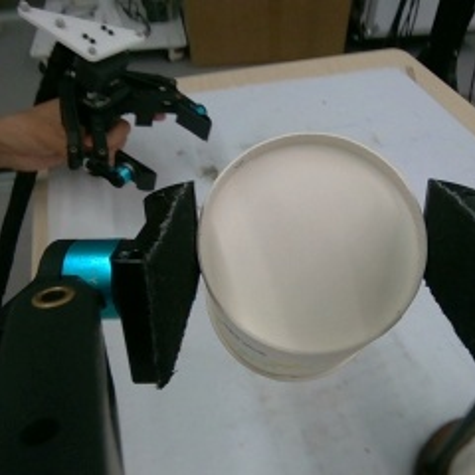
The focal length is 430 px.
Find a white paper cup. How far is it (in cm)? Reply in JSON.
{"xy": [313, 228], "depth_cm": 10.2}
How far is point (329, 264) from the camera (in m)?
0.10
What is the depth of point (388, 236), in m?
0.10
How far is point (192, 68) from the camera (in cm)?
198.9
